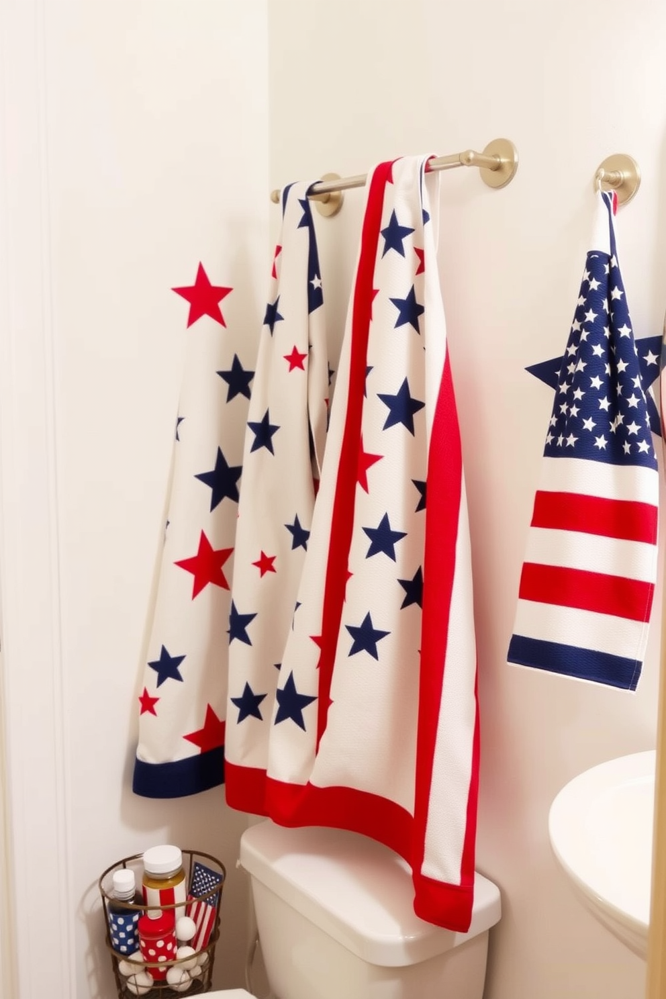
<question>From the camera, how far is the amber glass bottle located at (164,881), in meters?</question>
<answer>About 1.53 metres.</answer>
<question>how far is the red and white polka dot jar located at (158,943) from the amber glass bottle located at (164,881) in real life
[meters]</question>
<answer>About 0.07 metres.</answer>
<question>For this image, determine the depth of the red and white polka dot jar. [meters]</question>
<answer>About 1.51 metres.</answer>
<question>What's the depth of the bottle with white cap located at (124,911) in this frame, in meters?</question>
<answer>About 1.54 metres.</answer>
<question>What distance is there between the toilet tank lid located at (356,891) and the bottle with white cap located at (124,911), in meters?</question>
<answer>About 0.30 metres.</answer>
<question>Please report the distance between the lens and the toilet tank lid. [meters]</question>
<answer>About 1.42 metres.</answer>
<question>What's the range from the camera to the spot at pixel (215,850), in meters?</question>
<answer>About 1.71 metres.</answer>
